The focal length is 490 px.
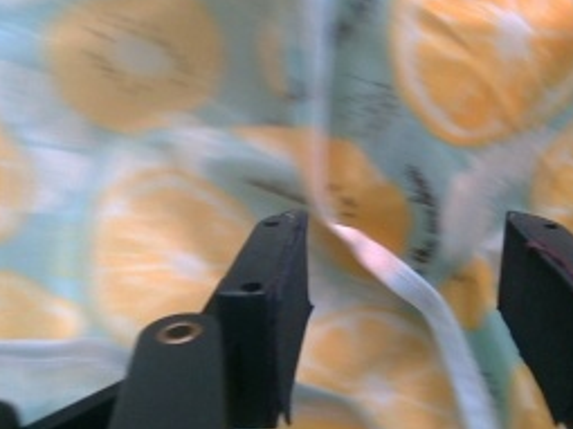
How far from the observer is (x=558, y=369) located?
72 millimetres

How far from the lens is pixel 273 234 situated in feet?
0.29

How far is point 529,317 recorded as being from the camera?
82mm

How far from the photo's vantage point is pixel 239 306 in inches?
2.79

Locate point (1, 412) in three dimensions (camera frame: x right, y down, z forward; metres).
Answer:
(-0.032, 0.023, 0.060)

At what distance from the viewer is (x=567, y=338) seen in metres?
0.07

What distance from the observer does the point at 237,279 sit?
7.5cm

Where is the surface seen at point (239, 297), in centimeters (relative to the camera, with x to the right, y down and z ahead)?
(-0.6, 1.2, 7.1)

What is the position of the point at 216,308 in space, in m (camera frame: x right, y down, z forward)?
(-0.010, 0.014, 0.072)

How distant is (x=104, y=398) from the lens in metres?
0.07

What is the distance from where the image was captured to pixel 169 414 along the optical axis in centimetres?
5.3

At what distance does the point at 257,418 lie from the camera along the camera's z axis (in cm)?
7.3
